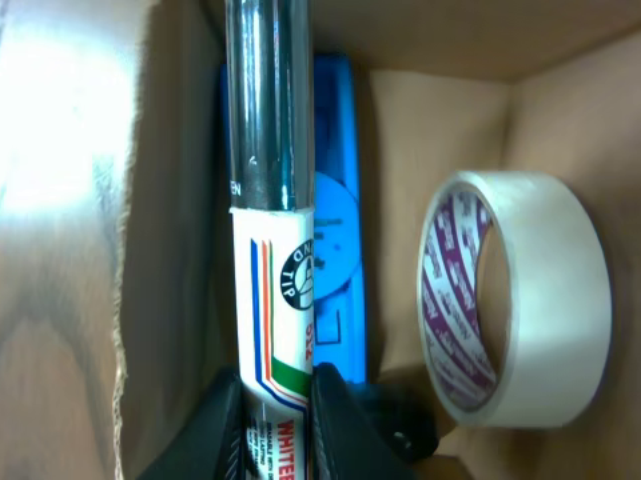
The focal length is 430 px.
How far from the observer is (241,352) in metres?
0.084

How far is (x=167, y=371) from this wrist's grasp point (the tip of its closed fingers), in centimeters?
5.8

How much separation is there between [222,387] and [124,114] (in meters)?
0.156

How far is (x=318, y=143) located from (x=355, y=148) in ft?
0.051

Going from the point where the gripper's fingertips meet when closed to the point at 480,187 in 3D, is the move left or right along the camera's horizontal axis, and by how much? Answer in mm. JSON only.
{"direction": "right", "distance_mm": 59}

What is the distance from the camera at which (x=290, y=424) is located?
0.085 m

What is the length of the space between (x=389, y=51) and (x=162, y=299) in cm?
12.9

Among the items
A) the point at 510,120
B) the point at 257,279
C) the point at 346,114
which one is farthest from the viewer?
the point at 510,120

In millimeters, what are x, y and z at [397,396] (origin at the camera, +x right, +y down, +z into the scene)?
(34, 71, 199)

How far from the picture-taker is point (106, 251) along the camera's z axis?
19.7 centimetres

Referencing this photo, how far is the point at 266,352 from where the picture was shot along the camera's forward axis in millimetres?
82

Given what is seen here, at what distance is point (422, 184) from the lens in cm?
20.2

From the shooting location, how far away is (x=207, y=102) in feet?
0.486

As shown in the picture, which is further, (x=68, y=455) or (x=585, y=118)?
(x=68, y=455)

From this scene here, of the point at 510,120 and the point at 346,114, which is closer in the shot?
the point at 346,114

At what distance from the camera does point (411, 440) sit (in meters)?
0.191

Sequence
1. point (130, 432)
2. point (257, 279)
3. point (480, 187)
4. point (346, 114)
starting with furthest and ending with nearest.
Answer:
1. point (346, 114)
2. point (480, 187)
3. point (130, 432)
4. point (257, 279)

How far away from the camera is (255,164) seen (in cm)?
7.6

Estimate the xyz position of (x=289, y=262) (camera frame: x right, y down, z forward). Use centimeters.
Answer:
(-0.6, 0.4, 7.9)

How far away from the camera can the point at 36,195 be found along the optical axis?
0.626 ft

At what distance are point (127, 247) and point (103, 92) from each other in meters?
0.121

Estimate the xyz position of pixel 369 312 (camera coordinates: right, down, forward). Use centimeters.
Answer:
(2.2, 3.4, 20.9)

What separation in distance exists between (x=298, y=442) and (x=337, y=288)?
0.319 ft

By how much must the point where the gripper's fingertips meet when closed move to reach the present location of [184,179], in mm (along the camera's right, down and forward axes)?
(-34, -54, 40)

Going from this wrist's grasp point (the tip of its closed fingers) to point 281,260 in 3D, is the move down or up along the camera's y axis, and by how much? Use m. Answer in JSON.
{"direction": "up", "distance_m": 0.031}

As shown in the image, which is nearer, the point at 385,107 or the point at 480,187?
the point at 480,187

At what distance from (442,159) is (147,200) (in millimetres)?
138
